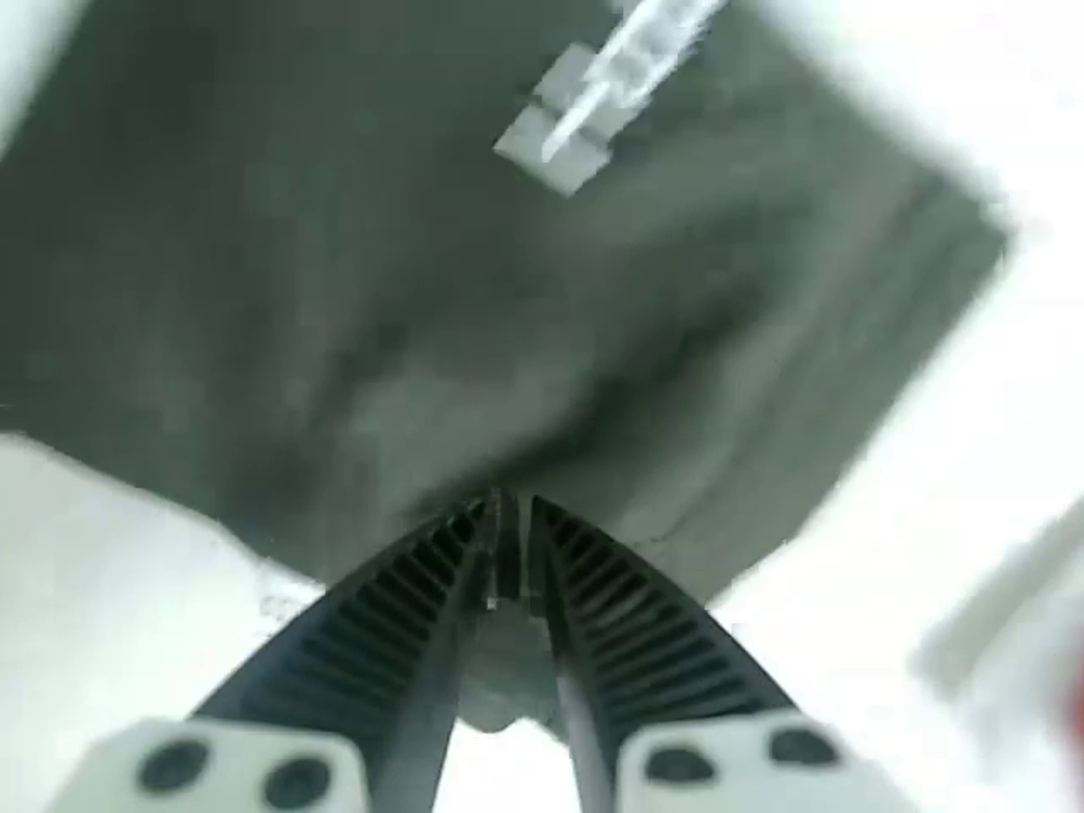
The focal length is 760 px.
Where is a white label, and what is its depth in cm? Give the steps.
Position in the image: (585, 110)
Edges: (571, 46), (648, 104)
Span in pixels = √((648 - 571)² + (104 - 46)²) = 96 px
Physical span ≈ 1.9 cm
Depth = focal length × physical span / span in pixels = 760 × 1.9 / 96 = 15.0 cm
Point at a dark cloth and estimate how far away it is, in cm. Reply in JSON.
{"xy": [510, 305], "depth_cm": 16.5}
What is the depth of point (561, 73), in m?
0.152
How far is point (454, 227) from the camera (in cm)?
15.8
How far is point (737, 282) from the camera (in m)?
0.169
